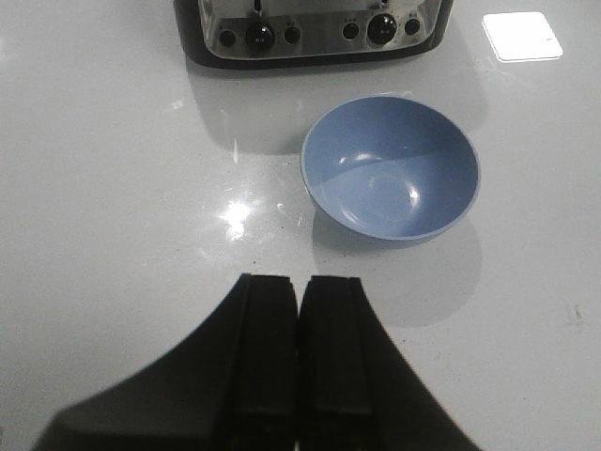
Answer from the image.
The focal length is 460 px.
farther target (the surface at [128, 214], the surface at [400, 370]) = the surface at [128, 214]
real distance the surface at [330, 411] to the surface at [400, 370] = 16 mm
farther from viewpoint the surface at [25, 394] vs the surface at [120, 388] = the surface at [25, 394]
depth at the surface at [330, 411] = 71 mm
measured depth of the surface at [239, 108] = 452 mm
